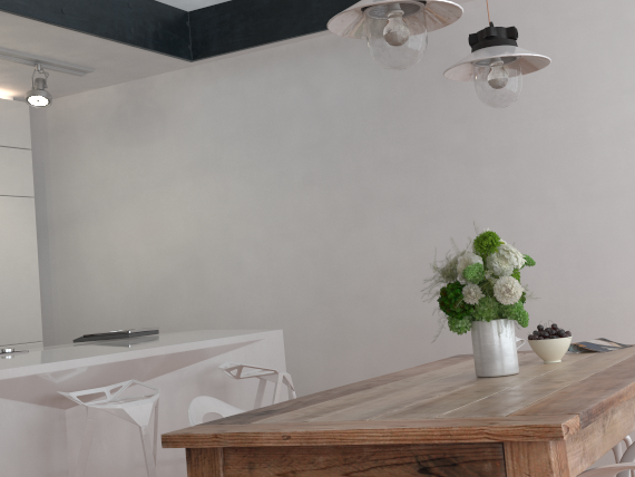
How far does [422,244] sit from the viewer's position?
5329 millimetres

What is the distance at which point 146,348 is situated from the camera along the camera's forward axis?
14.0ft

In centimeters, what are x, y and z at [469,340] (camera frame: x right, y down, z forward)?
(80, 53, 519)

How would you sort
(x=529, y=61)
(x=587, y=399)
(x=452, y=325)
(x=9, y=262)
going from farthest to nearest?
(x=9, y=262)
(x=529, y=61)
(x=452, y=325)
(x=587, y=399)

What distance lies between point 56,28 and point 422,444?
3659mm

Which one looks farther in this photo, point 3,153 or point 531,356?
point 3,153

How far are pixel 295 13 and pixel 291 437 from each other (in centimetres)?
379

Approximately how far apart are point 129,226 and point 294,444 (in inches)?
170

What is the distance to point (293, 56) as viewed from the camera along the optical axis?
5736mm

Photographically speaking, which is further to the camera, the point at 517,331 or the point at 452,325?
the point at 517,331

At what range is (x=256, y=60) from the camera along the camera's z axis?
231 inches

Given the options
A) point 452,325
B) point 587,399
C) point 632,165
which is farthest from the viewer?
point 632,165

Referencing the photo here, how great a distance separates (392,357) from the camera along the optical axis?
5.41 metres

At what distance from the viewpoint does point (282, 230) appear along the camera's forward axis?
227 inches

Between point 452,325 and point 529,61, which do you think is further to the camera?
point 529,61

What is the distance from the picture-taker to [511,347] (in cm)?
296

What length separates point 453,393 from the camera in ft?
8.54

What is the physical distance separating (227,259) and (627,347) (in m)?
2.91

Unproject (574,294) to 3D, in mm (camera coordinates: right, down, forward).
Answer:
(1283, 280, 4922)

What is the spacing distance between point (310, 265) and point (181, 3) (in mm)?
1722

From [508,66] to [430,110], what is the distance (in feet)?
6.59

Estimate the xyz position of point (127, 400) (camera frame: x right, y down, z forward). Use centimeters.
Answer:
(-72, 61, 382)

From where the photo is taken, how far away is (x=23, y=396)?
3688 mm
